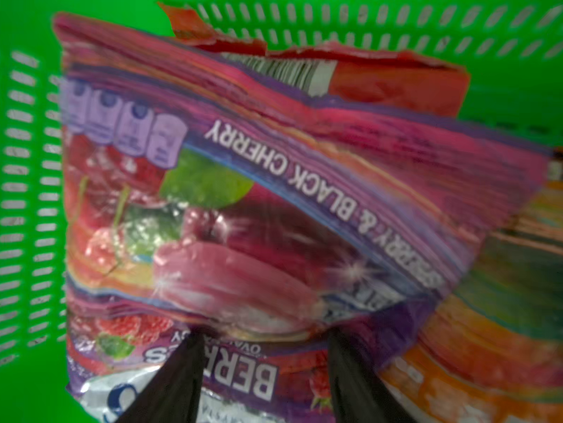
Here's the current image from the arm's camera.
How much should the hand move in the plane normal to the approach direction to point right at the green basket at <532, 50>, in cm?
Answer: Right 9.2 cm, up 9.8 cm.
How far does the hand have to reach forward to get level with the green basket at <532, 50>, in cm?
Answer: 3.5 cm.
